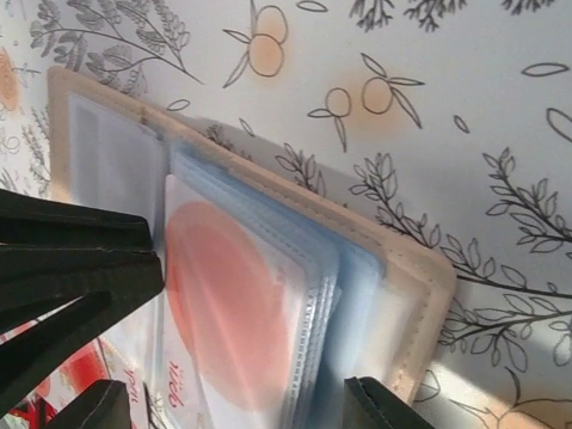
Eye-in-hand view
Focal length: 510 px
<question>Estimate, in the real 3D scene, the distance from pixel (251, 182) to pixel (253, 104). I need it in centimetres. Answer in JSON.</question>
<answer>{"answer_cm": 1.8}</answer>
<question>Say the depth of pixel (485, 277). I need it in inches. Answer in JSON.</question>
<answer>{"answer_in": 3.6}</answer>
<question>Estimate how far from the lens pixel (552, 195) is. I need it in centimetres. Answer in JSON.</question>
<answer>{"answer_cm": 8.2}</answer>
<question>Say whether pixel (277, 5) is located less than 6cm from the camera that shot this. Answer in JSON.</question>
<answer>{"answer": false}</answer>
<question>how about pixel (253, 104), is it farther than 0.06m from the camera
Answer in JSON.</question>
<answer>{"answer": true}</answer>
